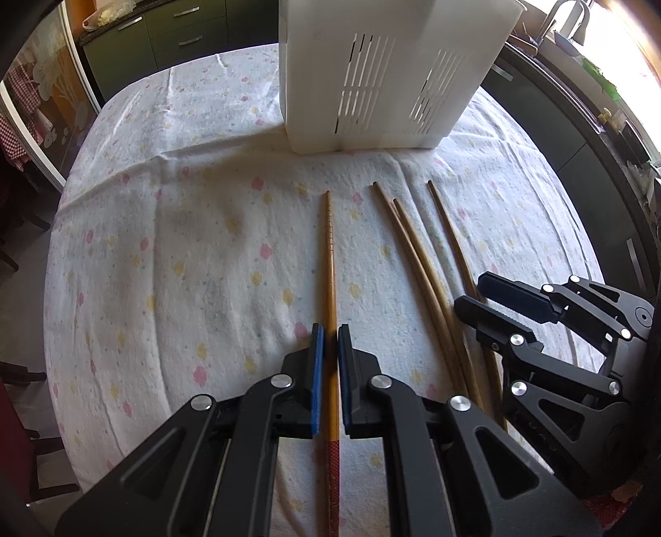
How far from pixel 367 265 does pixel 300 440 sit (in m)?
0.104

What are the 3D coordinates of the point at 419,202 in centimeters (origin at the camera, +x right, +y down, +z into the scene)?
(6.4, -4.8, 16.7)

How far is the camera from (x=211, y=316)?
4.92 inches

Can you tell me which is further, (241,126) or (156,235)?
(241,126)

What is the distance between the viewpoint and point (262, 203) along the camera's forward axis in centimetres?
15.2

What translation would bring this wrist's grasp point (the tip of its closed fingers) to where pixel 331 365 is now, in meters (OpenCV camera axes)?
(0.002, 0.012, -0.010)

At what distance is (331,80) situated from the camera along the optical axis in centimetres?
11.3

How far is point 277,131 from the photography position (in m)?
0.176

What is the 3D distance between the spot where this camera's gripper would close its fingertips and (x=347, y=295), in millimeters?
25

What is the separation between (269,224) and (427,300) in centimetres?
10.4

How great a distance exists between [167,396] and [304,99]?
0.604 ft

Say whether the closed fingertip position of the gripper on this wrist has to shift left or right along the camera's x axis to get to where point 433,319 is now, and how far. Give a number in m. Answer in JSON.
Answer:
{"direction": "right", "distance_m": 0.062}

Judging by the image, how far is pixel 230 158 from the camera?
0.531 ft

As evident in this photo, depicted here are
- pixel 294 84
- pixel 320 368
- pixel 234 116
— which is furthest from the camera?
pixel 234 116

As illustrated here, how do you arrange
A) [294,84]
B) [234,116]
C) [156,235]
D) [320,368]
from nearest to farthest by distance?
[320,368] < [294,84] < [156,235] < [234,116]

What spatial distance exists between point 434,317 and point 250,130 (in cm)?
19.1

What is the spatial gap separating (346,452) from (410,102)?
21.4cm

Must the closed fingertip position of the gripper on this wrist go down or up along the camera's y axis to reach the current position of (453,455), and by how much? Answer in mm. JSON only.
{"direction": "down", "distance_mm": 16}

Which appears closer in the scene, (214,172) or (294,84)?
(294,84)

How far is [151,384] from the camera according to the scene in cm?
10.6

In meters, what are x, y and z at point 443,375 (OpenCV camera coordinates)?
(0.067, 0.061, 0.129)

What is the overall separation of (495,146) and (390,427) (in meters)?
0.290

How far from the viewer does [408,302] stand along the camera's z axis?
0.141m

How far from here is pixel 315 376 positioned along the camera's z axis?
0.274 feet

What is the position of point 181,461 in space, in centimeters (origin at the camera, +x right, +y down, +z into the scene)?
(-3.6, 4.7, 4.1)

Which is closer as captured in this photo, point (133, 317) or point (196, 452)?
point (196, 452)

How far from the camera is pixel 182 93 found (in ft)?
0.634
